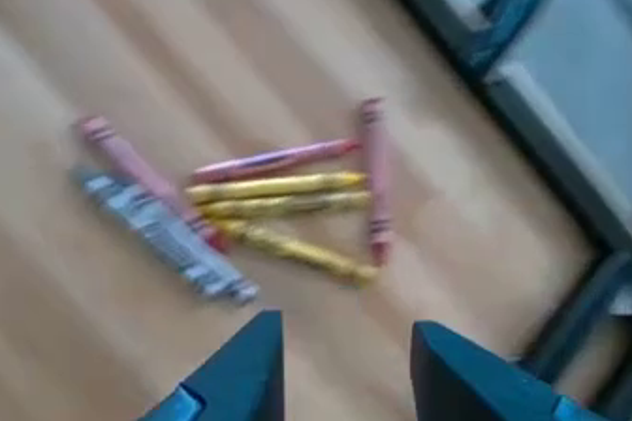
Starting your eye at the red crayon at pixel (x=96, y=132) in the image and moving it to the yellow crayon at pixel (x=260, y=237), does your gaze move left or right? Answer: right
If the red crayon at pixel (x=96, y=132) were shoved straight toward the yellow crayon at pixel (x=260, y=237), which way would it slide in the camera's view, left or right? Answer: right
